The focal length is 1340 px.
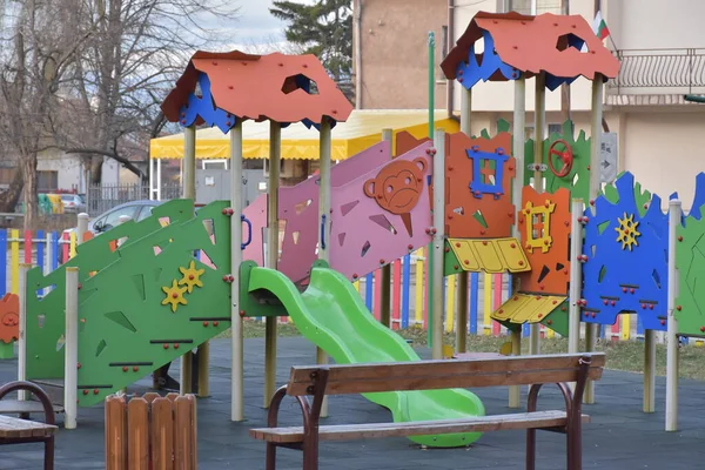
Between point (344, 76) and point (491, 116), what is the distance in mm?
23430

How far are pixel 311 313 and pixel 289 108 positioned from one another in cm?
165

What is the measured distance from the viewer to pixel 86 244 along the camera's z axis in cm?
1069

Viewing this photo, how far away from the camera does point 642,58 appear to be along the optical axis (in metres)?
30.8

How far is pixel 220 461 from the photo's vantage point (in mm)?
8469

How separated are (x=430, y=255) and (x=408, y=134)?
137cm

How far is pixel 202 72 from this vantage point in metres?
10.6

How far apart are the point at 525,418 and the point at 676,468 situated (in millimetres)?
1706

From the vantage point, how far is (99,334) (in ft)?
32.4

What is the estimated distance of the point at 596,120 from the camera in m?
12.0

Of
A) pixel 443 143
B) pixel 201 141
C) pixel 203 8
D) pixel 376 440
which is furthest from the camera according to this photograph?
pixel 203 8

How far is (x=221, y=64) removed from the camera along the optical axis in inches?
417

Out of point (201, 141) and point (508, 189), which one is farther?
point (201, 141)

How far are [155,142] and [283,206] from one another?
813 inches

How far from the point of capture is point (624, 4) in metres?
30.6

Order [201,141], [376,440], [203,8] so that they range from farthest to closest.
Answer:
[203,8]
[201,141]
[376,440]

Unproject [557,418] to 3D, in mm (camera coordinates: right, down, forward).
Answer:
(1137, 1020, 7418)

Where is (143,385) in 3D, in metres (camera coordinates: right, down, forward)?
(-1.90, 1.37, 12.16)

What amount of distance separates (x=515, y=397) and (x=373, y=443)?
7.54 ft

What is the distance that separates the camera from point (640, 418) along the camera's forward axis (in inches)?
422

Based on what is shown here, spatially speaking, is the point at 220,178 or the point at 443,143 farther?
the point at 220,178

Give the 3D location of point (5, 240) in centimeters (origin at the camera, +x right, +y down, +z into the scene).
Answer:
(-501, 8, 1930)

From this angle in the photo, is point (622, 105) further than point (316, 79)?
Yes
